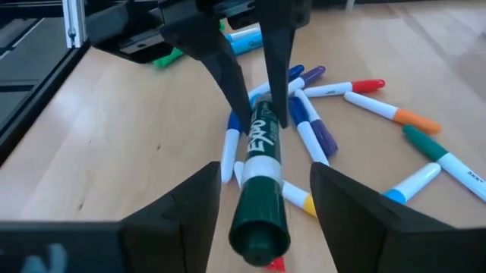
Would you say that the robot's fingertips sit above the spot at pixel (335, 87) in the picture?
No.
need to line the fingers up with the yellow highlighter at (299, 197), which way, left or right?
Right.
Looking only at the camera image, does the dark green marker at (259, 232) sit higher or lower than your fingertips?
Lower.
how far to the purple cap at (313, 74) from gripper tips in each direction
Right by 6.8 cm, then up by 2.3 cm, then forward by 18.7 cm.
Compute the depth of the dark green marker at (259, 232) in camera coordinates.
7.2 cm.
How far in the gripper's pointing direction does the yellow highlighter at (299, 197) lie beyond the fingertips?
5.7 cm.
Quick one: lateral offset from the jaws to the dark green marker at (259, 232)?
Left by 0.5 cm.
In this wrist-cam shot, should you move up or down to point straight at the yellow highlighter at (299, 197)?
Down.
